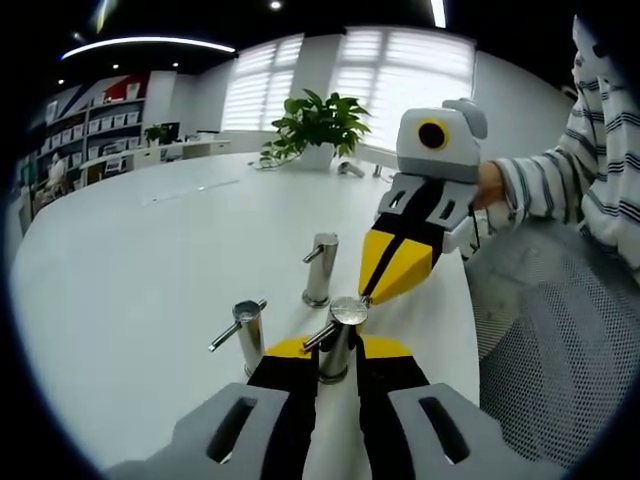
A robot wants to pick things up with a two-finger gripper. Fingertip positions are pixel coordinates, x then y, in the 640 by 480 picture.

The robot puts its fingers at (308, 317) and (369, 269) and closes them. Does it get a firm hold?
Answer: No

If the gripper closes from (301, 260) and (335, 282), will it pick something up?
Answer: Yes

